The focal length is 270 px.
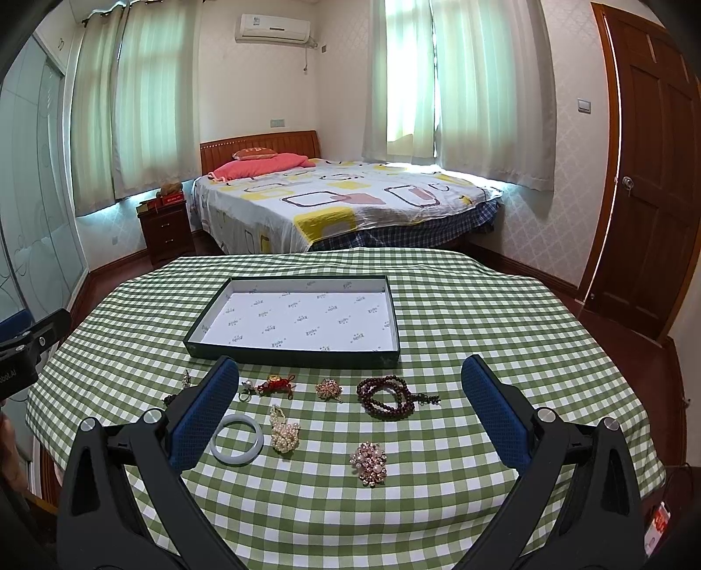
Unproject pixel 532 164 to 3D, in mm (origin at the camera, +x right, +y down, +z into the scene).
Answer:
(1088, -710, 1235)

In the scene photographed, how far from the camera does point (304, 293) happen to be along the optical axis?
538mm

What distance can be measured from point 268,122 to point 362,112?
1.050 metres

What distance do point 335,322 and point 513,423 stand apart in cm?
39.8

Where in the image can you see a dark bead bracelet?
(384,397)

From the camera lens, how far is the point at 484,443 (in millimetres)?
244

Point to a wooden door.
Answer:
(649,175)

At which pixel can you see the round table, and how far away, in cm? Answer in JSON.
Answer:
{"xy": [525, 333], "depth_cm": 40.4}

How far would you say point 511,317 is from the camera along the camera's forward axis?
450mm

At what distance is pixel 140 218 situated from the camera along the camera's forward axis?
170.2 cm

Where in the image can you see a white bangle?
[236,444]

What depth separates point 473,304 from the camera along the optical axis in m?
0.493

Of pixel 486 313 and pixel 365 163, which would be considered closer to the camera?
pixel 486 313

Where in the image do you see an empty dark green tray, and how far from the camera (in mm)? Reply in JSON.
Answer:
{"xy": [288, 353], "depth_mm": 354}

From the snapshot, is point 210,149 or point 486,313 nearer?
point 486,313

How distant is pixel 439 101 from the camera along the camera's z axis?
5.089 feet

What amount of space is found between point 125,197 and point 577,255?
3503 millimetres

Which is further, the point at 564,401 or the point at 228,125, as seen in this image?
the point at 228,125

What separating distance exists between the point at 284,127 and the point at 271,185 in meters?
1.697

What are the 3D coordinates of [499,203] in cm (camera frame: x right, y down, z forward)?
(98.2, -52.2, 153.8)

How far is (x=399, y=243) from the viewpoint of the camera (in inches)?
42.62

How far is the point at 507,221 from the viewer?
1.580m
